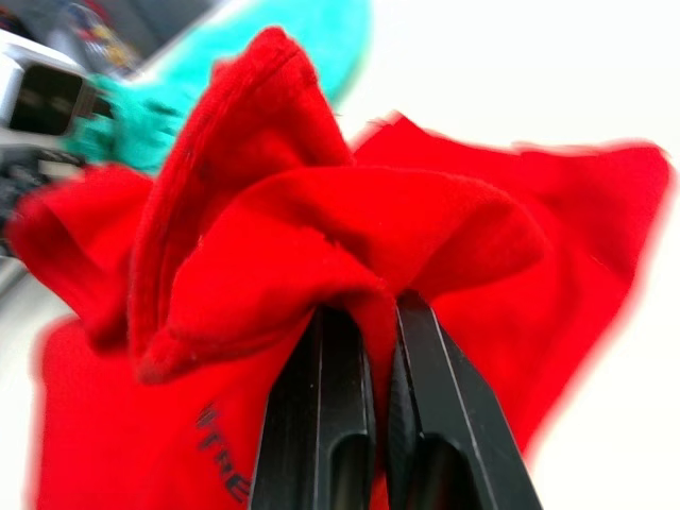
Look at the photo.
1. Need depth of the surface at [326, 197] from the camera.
7.6 cm
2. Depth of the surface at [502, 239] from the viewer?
9.9 cm
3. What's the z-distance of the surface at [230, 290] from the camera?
6.3 cm
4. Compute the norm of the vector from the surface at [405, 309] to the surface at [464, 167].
14.2 cm
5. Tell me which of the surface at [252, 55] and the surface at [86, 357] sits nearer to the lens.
The surface at [252, 55]
